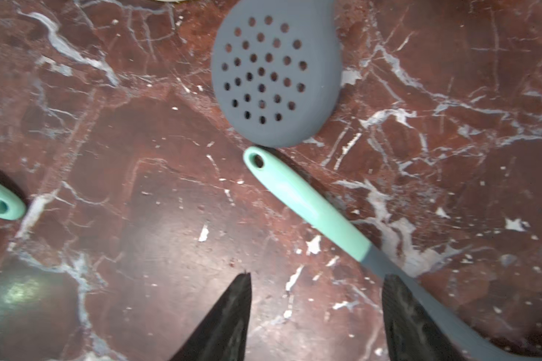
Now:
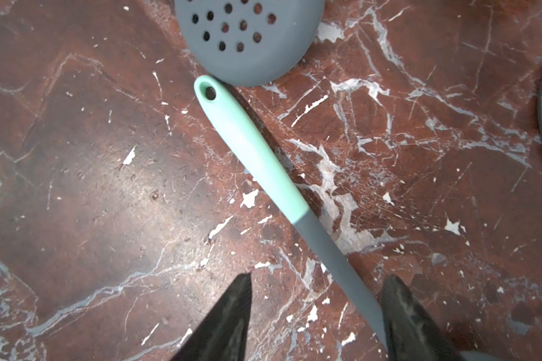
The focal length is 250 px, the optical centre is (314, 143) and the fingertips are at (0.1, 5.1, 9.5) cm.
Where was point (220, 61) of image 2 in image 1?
[263, 132]
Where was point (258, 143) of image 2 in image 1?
[309, 194]
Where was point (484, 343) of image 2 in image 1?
out of view
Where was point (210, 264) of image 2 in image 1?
[293, 315]
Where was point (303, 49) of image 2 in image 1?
[333, 104]
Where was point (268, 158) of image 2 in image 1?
[321, 205]
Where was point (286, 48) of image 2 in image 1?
[319, 108]
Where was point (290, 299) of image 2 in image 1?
[374, 332]
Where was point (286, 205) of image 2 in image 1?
[350, 243]
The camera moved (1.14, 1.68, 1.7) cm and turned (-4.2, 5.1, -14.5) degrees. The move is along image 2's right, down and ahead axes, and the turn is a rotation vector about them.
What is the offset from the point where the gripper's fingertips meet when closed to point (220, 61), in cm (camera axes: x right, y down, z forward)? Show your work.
Same point in image 1: (263, 132)
Lens distortion: small, but non-square pixels can throw off triangulation
Depth by eye: about 15.3 cm
Right of the camera: about -5.8 cm
Down from the camera: about -4.7 cm
Offset = (right, down, depth) - fingertips = (-5.8, -4.7, 15.3) - (0.1, 5.1, 9.5) = (-5.9, -9.8, 5.8) cm
Between the fingers? no
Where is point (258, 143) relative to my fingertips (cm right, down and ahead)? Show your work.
Same point in image 1: (309, 194)
Lens distortion: small, but non-square pixels can throw off triangulation
Depth by eye: about 16.0 cm
Right of the camera = (x - centre x) * depth / focal length = (258 - 314) * 16.0 / 250 = -3.6 cm
Down from the camera = (y - centre y) * depth / focal length = (143 - 143) * 16.0 / 250 = 0.0 cm
Offset = (right, down, depth) - fingertips = (-3.6, 0.0, 16.0) - (0.1, 5.1, 9.5) = (-3.7, -5.1, 6.5) cm
Between the fingers? no
